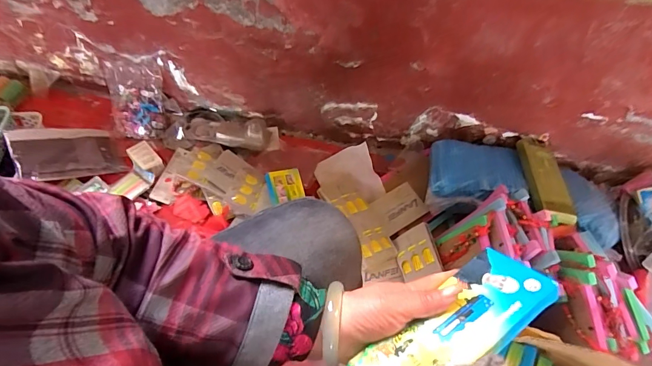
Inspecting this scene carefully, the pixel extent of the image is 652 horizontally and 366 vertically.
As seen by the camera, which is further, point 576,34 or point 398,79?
point 398,79

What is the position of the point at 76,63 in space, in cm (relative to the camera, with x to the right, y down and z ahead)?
(-68.7, -32.7, 105.8)

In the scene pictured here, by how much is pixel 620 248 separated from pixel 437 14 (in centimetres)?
64.0

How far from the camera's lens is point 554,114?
0.847 m

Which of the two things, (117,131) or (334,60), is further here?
(117,131)

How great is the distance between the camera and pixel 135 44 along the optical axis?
0.949 metres

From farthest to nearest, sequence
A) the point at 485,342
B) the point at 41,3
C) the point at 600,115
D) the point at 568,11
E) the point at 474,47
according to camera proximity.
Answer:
1. the point at 41,3
2. the point at 600,115
3. the point at 474,47
4. the point at 568,11
5. the point at 485,342

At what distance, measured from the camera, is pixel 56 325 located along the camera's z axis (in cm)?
21.8

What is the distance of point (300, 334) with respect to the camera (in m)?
0.329

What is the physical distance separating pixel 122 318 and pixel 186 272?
0.226 ft

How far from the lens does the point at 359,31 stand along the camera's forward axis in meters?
0.770

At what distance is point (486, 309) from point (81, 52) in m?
1.132

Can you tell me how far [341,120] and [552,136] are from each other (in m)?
0.500

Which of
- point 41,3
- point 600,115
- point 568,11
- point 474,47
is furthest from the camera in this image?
point 41,3

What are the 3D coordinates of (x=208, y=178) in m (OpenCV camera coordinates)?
(-0.275, -0.011, 0.904)

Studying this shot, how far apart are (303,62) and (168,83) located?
40.3 centimetres

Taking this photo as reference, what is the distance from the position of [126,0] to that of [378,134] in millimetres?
659

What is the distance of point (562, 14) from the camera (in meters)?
0.660

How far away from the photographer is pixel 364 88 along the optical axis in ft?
2.945

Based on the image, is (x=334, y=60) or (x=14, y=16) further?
(x=14, y=16)

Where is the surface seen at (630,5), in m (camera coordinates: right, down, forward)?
(0.493, -0.288, 0.632)

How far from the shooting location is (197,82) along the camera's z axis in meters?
1.014

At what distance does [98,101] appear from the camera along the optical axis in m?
1.130
